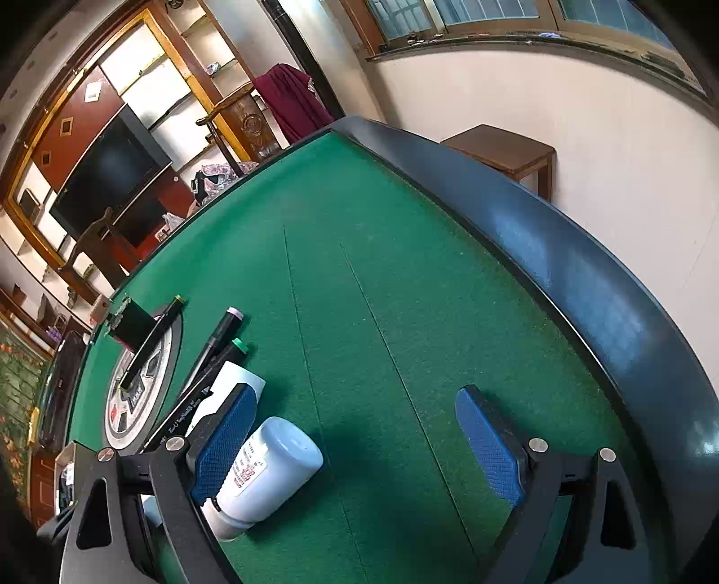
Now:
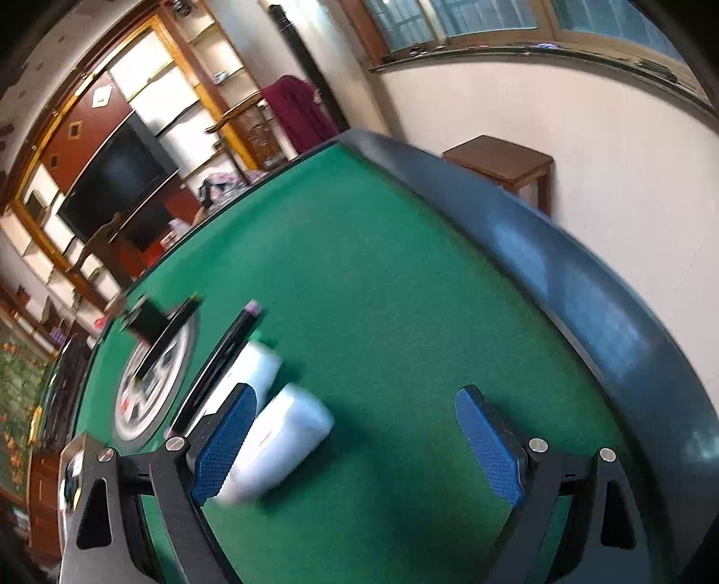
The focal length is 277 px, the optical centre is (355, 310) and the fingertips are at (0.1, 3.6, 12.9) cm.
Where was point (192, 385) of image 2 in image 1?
[179, 394]
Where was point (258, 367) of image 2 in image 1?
[241, 378]
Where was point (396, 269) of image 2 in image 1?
[395, 268]
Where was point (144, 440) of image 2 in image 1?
[132, 450]
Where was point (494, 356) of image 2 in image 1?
[500, 355]
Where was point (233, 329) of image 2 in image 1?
[217, 334]
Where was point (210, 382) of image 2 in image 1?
[194, 393]
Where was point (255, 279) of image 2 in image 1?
[249, 274]
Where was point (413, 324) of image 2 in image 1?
[416, 323]
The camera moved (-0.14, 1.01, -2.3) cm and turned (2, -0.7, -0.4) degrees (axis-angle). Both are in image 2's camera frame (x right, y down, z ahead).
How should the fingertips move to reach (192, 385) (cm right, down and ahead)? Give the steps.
Match in image 1: (179, 394)
Lens distortion: too large to triangulate
Estimated depth ≈ 20.5 cm
Right of the camera ≈ -14.2 cm
Down from the camera ≈ 6.5 cm
Offset = (right, down, depth) - fingertips = (-14.2, 6.5, 20.5) - (0.1, 3.6, 12.9) = (-14.3, 2.9, 7.6) cm
Would closing now pinch that exact spot? no
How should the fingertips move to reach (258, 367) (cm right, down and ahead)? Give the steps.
Match in image 1: (241, 378)
Lens distortion: too large to triangulate
Estimated depth ≈ 17.0 cm
Right of the camera ≈ -6.3 cm
Down from the camera ≈ 3.7 cm
Offset = (right, down, depth) - fingertips = (-6.3, 3.7, 17.0) - (0.1, 3.6, 12.9) = (-6.4, 0.1, 4.1) cm
Would closing now pinch that exact spot? no
